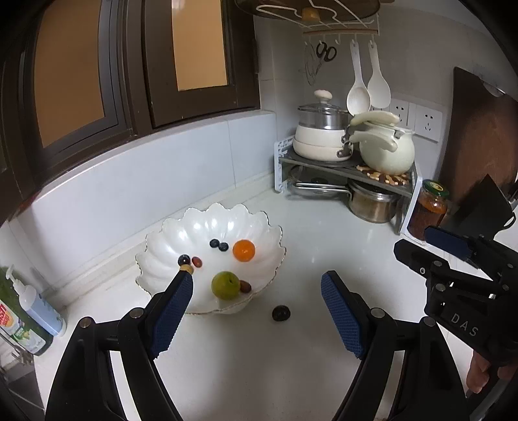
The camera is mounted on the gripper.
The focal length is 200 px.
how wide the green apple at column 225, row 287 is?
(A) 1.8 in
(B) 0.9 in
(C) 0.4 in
(A) 1.8 in

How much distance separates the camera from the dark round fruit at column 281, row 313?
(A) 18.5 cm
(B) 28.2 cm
(B) 28.2 cm

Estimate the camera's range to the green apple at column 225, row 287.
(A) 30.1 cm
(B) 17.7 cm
(A) 30.1 cm

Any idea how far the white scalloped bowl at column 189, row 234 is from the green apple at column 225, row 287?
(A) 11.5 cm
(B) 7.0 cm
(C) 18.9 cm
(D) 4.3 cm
(C) 18.9 cm

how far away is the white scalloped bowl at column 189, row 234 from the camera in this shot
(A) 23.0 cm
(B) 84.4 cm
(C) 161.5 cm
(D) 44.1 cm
(D) 44.1 cm

